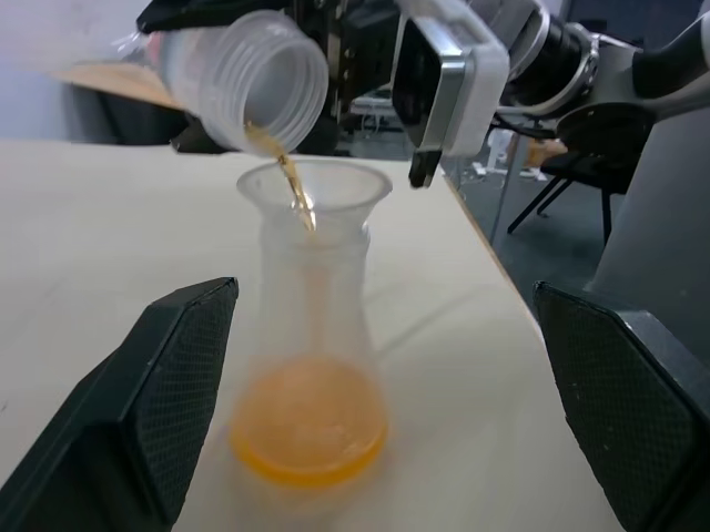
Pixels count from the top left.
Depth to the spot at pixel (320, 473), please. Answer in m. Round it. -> 0.21 meters
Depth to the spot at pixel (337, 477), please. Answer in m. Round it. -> 0.21 meters
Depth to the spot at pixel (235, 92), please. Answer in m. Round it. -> 0.15 meters
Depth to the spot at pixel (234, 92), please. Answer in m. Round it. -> 0.15 meters
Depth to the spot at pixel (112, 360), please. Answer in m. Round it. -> 0.06 meters
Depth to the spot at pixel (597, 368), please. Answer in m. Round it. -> 0.08 meters
